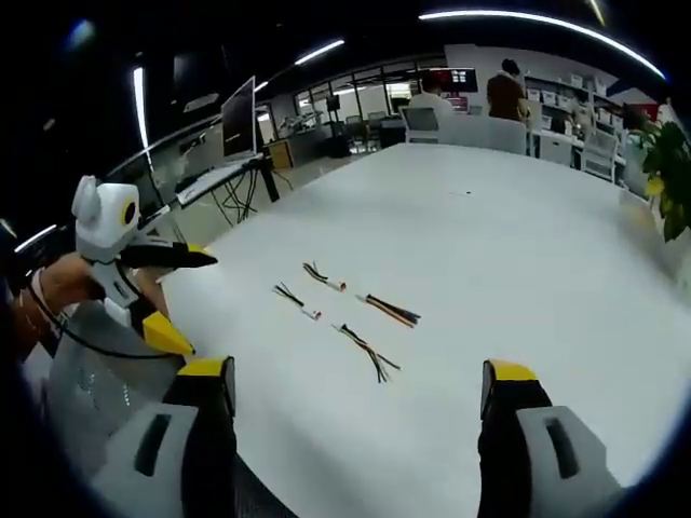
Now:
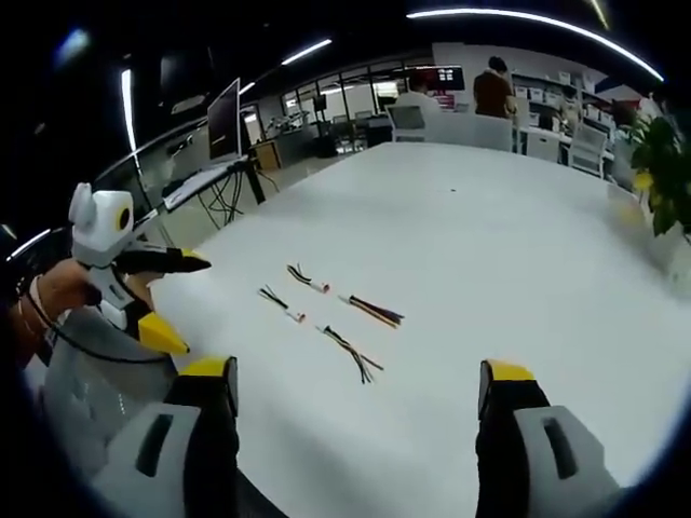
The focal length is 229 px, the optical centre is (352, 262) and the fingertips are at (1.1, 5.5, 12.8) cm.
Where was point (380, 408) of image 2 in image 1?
[394, 407]
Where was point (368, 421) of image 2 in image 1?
[382, 420]
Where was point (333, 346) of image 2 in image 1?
[349, 345]
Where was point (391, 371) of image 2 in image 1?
[407, 371]
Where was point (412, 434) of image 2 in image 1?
[425, 434]
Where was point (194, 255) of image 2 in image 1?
[202, 251]
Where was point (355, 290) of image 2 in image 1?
[372, 289]
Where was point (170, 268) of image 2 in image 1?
[176, 263]
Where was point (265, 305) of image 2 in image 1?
[279, 303]
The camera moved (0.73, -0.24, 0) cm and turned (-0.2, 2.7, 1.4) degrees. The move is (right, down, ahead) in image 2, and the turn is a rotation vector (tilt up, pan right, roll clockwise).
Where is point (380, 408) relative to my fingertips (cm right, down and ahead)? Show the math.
In image 1: (394, 407)
Lens distortion: too large to triangulate
Estimated depth ≈ 16.4 cm
Right of the camera ≈ 2.4 cm
Down from the camera ≈ 12.3 cm
From the fingertips = (right, down, depth) − fingertips = (2.4, 12.3, 16.4) − (1.1, 5.5, 12.8) = (1.3, 6.8, 3.6) cm
Between the fingers? no
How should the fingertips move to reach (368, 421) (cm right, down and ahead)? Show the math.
In image 1: (382, 420)
Lens distortion: too large to triangulate
Estimated depth ≈ 15.6 cm
Right of the camera ≈ 1.3 cm
Down from the camera ≈ 13.2 cm
From the fingertips = (right, down, depth) − fingertips = (1.3, 13.2, 15.6) − (1.1, 5.5, 12.8) = (0.2, 7.7, 2.8) cm
Between the fingers? no
